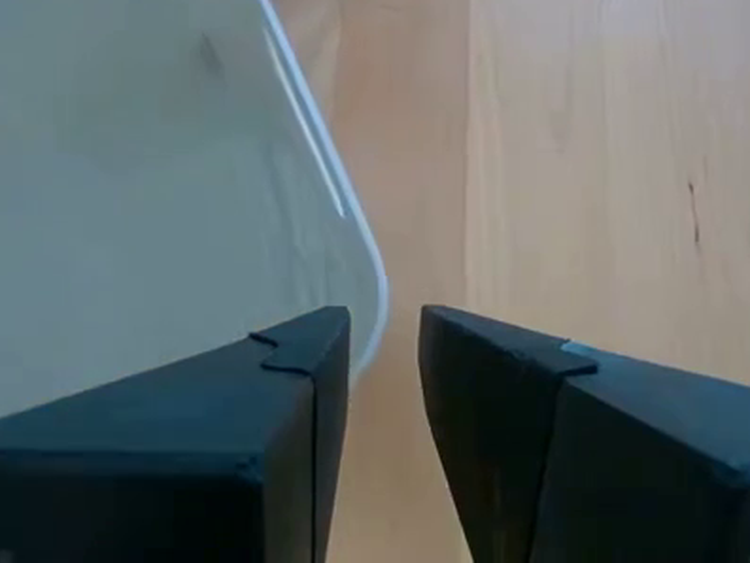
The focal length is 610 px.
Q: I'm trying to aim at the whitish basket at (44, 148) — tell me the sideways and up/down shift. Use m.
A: Left 0.121 metres, up 0.004 metres
